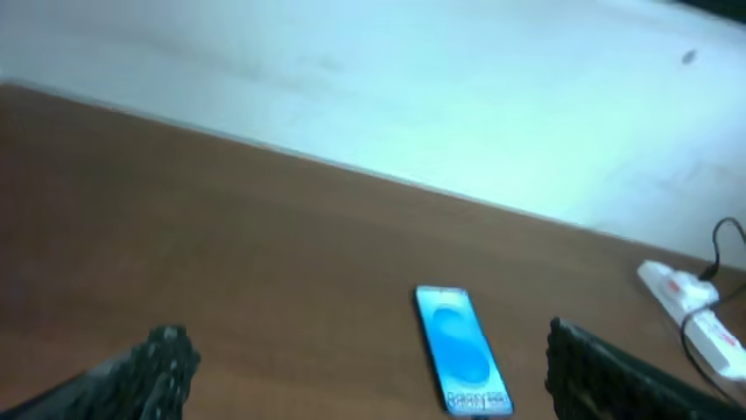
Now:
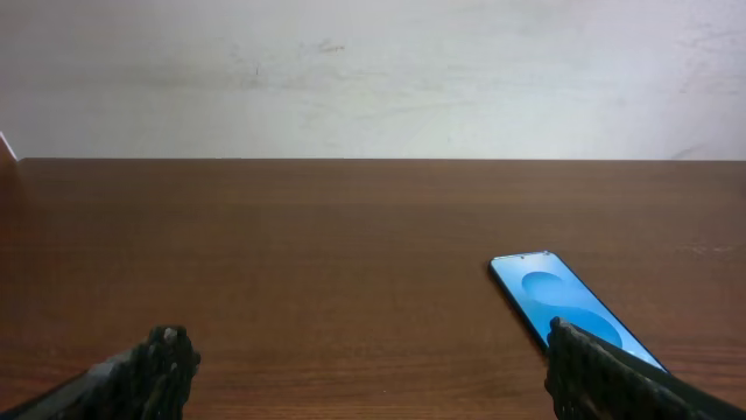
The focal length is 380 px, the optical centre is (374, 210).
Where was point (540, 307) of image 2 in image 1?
[442, 336]
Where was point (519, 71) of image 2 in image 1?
[485, 127]
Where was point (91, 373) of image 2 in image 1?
on the gripper
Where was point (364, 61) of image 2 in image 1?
[356, 83]
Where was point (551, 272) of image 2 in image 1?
[458, 310]
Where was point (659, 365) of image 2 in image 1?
[507, 397]
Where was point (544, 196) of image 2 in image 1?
[476, 239]
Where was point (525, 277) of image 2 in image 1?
[437, 310]
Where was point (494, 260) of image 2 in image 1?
[419, 288]
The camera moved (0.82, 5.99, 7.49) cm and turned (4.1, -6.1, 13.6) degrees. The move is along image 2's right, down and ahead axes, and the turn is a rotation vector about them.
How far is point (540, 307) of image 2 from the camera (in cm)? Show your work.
Match in image 1: (442, 336)
Lens distortion: small
Corrected for the turn = (442, 336) rotated by (-4.1, 6.1, -13.6) degrees = (520, 345)
Disparity in y = 345 − 307 = 38 px
Pixels from centre = 345 − 210 = 135 px
Depth = (focal length × move down − pixels from centre × move ahead) / disparity = (380 × 5.99 − 135 × 7.49) / 38 = (2276.2 − 1011.15) / 38 = 1265.05 / 38 = 33.3 cm
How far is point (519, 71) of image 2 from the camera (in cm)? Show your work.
Match in image 1: (485, 127)
Lens distortion: small
Corrected for the turn = (485, 127) rotated by (-4.1, 6.1, -13.6) degrees = (508, 124)
Disparity in y = 124 − 71 = 53 px
Pixels from centre = 124 − 210 = -86 px
Depth = (focal length × move down − pixels from centre × move ahead) / disparity = (380 × 5.99 − (-86) × 7.49) / 53 = (2276.2 − (-644.14)) / 53 = 2920.34 / 53 = 55.1 cm
